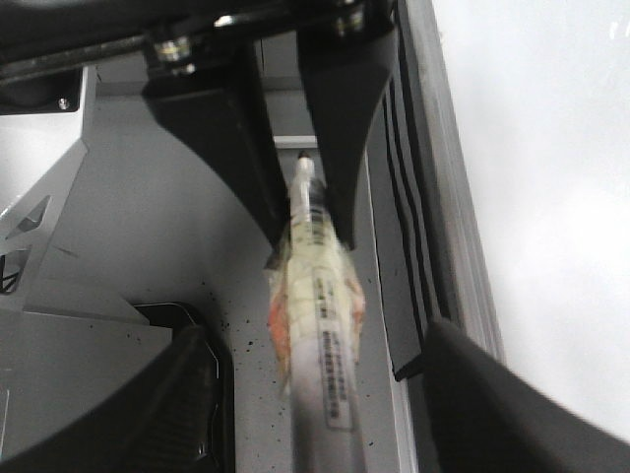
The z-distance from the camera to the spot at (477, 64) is 308mm.
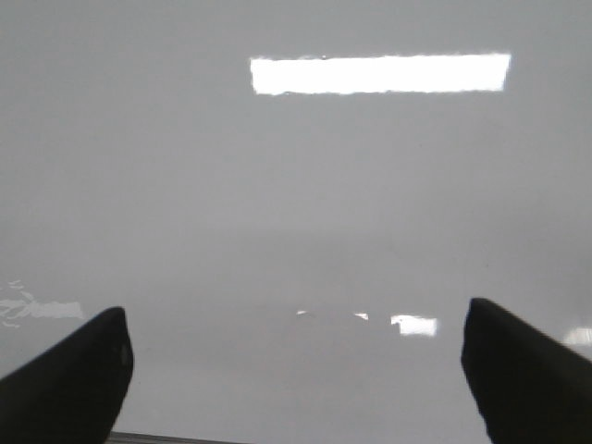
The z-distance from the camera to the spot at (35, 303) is 331mm.
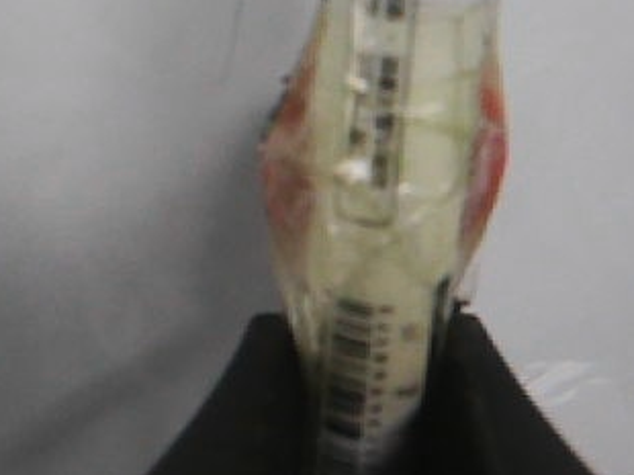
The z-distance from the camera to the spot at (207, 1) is 133mm.
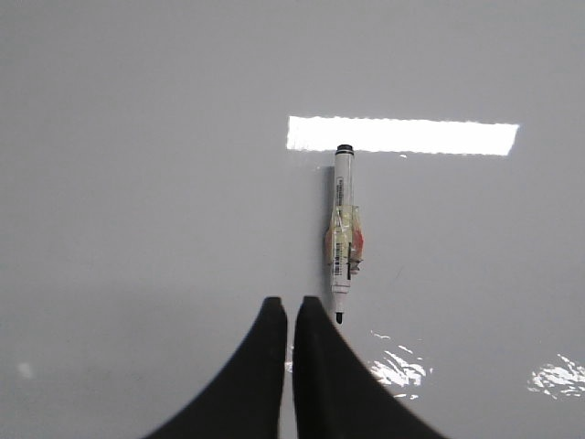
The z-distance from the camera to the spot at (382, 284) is 352mm.
